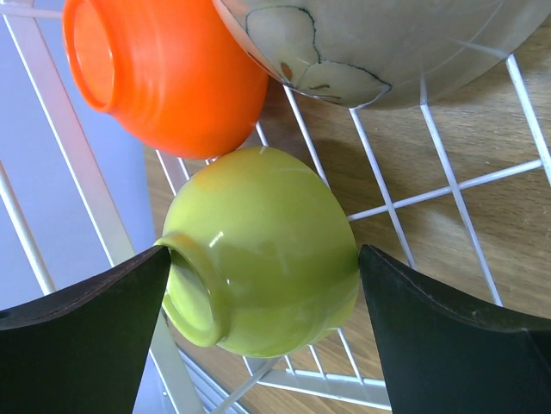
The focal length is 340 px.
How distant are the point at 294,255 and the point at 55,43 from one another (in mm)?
320

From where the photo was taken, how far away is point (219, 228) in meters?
0.137

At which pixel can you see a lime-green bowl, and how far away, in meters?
(275, 216), 0.137 meters

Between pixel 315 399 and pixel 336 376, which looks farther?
pixel 315 399

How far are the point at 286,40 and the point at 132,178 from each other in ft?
1.199

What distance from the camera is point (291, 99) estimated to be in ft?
0.502

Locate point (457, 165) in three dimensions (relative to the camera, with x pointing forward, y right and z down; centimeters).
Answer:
(15.5, 8.3, -2.1)

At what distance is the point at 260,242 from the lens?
13.4 centimetres

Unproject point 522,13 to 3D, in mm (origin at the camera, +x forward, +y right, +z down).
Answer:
(79, 57, -46)

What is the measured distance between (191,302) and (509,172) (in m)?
0.130

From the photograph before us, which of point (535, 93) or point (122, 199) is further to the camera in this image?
point (122, 199)

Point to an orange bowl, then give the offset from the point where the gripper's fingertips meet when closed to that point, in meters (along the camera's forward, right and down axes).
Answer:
(164,73), offset (-0.014, -0.040, -0.074)

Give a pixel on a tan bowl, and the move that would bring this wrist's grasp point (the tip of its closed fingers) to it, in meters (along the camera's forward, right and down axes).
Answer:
[379, 44], offset (-0.072, 0.030, -0.057)

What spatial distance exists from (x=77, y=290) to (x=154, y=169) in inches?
10.70

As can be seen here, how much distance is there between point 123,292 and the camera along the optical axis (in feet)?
0.351

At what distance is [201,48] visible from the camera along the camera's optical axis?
0.439 feet

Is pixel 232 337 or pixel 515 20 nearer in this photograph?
pixel 515 20

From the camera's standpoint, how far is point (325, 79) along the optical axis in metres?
0.092

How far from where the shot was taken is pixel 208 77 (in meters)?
0.139

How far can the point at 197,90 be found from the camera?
0.141 metres
